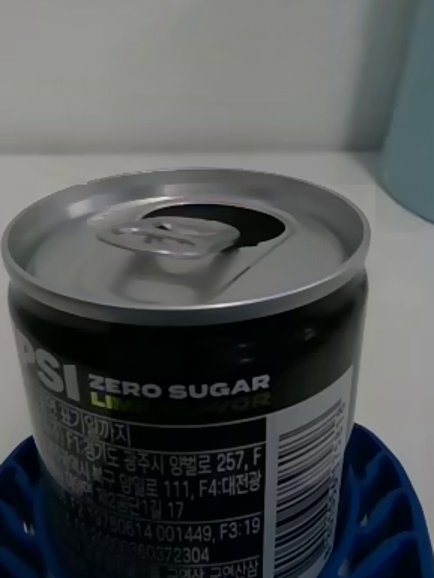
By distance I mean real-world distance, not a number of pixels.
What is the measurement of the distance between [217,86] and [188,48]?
0.037m

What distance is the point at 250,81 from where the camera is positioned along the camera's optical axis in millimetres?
441

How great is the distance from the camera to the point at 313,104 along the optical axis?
460mm

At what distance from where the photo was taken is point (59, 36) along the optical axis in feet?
1.302

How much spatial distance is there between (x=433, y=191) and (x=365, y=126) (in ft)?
0.361

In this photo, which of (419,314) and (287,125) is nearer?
(419,314)

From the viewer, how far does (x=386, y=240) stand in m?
0.403

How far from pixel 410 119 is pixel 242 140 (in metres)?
0.136

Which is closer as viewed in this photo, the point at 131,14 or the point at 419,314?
the point at 419,314

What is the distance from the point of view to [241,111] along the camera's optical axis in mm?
455

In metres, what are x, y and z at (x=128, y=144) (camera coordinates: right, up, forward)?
(-0.070, 0.114, 0.456)

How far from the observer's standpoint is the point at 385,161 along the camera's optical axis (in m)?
0.433

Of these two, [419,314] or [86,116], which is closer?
[419,314]

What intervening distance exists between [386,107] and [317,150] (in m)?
0.065

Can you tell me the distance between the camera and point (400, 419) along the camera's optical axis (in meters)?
0.272

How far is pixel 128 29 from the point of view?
40.2cm

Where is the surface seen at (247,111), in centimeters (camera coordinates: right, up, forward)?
(2.4, 14.0, 45.6)
